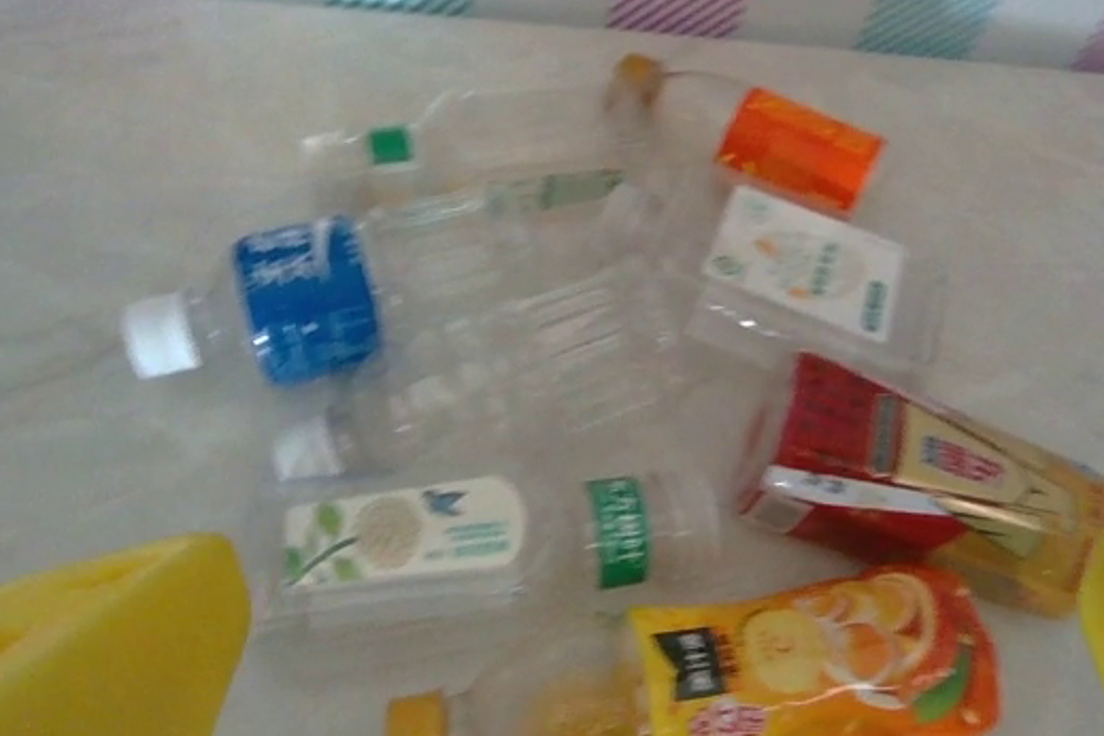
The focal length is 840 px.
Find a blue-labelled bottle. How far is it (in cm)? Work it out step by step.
Position in the image: (307, 300)
Edges: (124, 342), (529, 252)
Size in pixels = sqrt((529 - 124)^2 + (342 - 252)^2) = 415 px
Real size: about 15.6 cm
Depth = focal length * real size / size in pixels = 840 * 15.6 / 415 = 31.6 cm
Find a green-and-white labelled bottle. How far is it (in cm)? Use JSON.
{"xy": [458, 537], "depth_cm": 27.7}
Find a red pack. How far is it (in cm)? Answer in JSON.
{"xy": [924, 473], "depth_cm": 31.5}
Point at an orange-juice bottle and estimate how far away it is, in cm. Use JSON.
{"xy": [817, 675], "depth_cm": 27.1}
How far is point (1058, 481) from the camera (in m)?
0.33
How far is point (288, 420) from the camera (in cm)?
34.9
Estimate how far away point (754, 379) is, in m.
0.40
